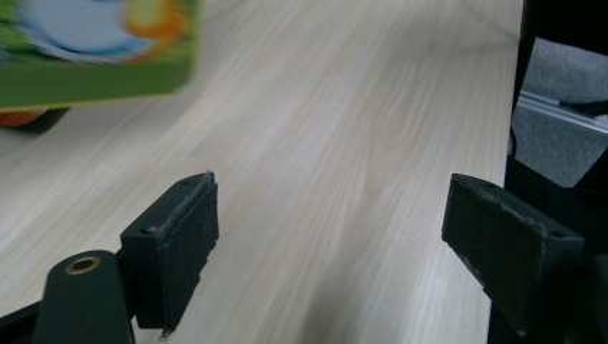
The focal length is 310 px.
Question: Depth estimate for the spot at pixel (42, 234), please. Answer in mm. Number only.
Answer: 153

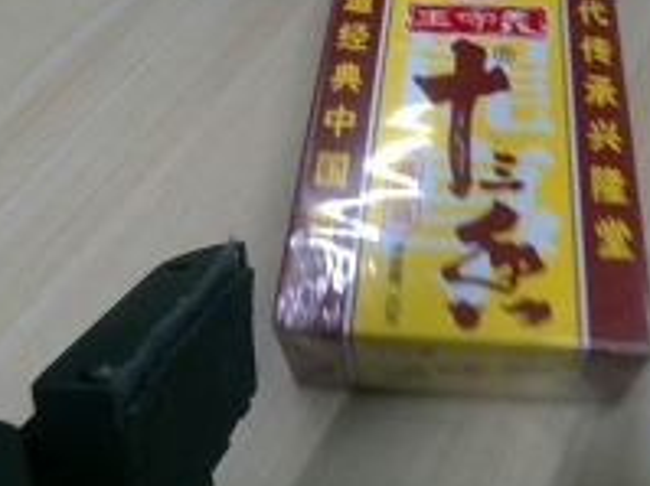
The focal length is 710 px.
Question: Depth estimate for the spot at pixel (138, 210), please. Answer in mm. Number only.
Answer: 153

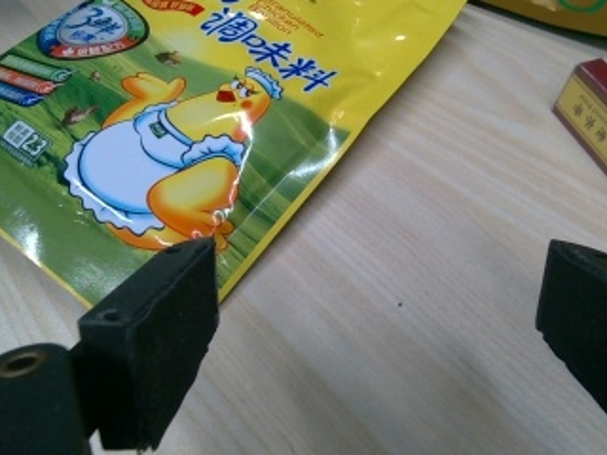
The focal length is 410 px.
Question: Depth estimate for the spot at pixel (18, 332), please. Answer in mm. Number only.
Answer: 138

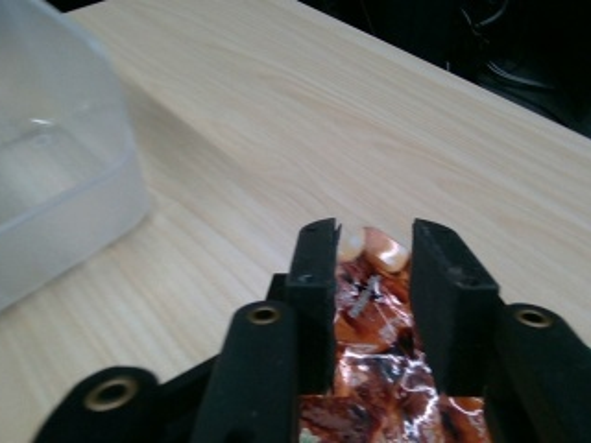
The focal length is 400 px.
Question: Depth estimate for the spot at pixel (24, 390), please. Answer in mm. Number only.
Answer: 181

